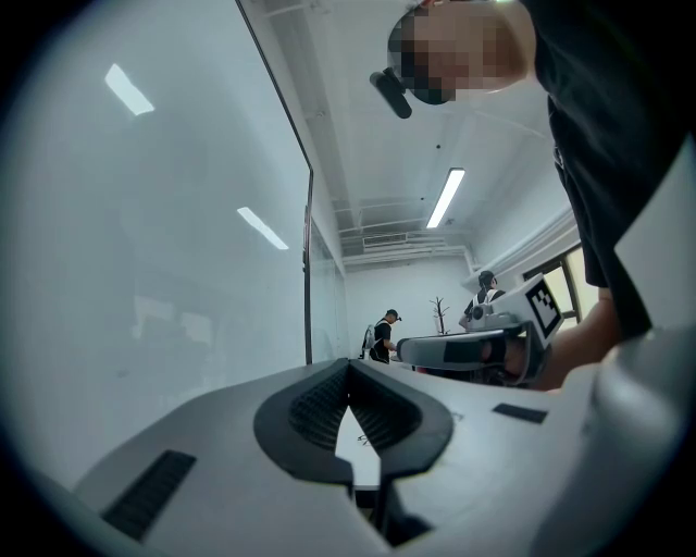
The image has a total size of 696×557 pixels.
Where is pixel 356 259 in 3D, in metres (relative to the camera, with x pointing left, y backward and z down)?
(-0.210, -3.623, -0.429)

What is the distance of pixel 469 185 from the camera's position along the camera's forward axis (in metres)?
2.241

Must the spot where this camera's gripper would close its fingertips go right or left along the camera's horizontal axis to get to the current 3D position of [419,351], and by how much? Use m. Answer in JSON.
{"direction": "right", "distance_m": 0.059}

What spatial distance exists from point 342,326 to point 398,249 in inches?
79.45

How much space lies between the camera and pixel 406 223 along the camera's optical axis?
3349 millimetres

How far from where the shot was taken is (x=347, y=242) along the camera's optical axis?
3738 mm

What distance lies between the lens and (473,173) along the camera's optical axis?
2004 mm

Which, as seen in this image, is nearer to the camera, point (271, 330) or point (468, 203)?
point (271, 330)

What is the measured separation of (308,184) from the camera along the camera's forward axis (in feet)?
1.317

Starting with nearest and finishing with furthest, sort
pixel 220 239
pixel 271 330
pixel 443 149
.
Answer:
pixel 220 239 → pixel 271 330 → pixel 443 149

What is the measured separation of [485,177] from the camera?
2026 mm

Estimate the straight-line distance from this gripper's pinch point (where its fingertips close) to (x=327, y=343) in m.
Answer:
2.024

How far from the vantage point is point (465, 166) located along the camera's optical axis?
1920mm

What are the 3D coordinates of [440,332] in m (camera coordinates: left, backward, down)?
(-1.922, -2.992, 1.097)

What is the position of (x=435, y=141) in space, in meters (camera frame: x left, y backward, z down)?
(-1.219, -1.700, -1.882)

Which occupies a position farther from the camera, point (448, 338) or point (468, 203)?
point (468, 203)

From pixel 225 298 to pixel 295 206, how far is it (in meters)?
0.245

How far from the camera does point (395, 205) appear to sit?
2919mm

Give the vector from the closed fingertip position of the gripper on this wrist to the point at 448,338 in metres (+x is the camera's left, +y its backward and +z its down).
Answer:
(-0.085, -0.021, 0.002)

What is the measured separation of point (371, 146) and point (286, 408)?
258.5 cm

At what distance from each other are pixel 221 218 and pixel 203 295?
0.075 metres

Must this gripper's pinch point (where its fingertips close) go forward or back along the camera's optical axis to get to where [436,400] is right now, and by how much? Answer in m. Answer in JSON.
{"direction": "back", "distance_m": 0.057}

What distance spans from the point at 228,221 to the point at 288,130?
0.309 metres

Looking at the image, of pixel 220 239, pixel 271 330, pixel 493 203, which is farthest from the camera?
pixel 493 203

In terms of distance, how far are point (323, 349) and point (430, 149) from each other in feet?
9.959

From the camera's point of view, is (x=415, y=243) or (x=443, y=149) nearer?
(x=443, y=149)

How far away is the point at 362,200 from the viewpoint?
281.2 cm
